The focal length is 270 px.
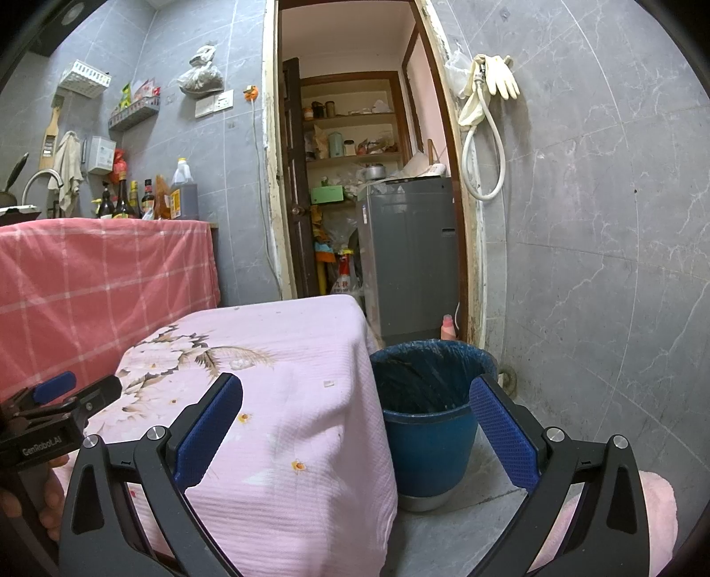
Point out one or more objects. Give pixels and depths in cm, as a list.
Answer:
- small pale scrap (329, 383): 29.9 cm
- bin (428, 440): 37.5 cm

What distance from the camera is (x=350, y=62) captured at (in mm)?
1740

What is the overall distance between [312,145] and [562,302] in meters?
2.045

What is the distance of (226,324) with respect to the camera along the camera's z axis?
513 mm

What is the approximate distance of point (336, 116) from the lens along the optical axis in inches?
74.05

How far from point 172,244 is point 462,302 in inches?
41.46

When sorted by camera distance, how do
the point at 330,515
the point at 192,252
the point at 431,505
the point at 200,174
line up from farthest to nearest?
1. the point at 200,174
2. the point at 192,252
3. the point at 431,505
4. the point at 330,515

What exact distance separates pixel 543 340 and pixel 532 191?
471 millimetres

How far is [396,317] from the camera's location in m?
1.358

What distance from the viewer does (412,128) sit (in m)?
1.839

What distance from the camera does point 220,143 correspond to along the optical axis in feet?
2.664

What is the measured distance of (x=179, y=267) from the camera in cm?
62.3

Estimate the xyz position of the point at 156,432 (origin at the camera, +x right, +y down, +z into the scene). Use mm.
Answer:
(-60, 42, 60)

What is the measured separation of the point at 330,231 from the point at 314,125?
0.918m

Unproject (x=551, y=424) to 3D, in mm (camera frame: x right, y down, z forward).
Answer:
(633, 408, 620)

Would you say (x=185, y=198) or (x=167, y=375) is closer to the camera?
(x=167, y=375)

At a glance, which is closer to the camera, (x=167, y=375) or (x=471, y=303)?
(x=167, y=375)

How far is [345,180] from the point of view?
2.058m
